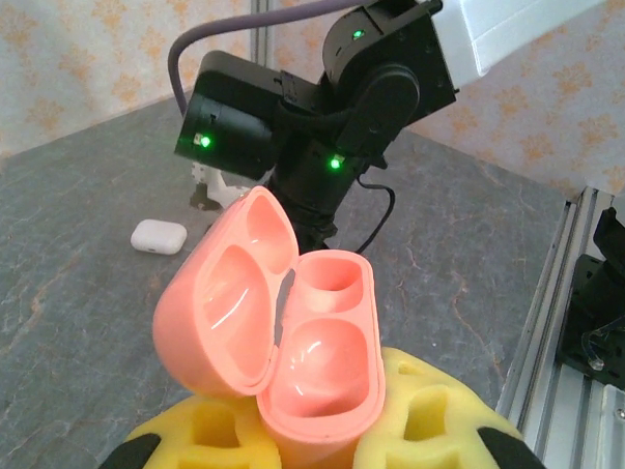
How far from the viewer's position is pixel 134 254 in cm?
47.4

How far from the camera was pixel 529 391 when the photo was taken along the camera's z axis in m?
0.404

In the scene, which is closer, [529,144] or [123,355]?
[123,355]

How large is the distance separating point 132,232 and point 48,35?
1.075 feet

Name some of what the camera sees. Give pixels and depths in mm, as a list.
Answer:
- charging case [319, 344]: 81 mm
- desk [81, 292]: 426 mm
- closed white case [159, 236]: 473 mm

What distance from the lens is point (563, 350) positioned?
1.426 feet

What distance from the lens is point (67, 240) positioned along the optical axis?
47.8 cm

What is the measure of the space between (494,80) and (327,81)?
21.42 inches

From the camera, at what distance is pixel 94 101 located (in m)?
0.672

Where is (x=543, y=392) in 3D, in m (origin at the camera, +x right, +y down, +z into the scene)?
(0.230, 0.158, 0.403)

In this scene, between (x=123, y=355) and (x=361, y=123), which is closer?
(x=361, y=123)

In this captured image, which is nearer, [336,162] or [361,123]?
[361,123]

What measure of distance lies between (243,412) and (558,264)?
59.0 centimetres

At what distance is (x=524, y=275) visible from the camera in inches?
20.57

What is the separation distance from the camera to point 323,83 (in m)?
0.285

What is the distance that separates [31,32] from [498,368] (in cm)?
72.3

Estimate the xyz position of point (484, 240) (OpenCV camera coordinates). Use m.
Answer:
(0.240, 0.009, 0.565)

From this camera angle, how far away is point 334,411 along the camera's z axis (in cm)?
7.0
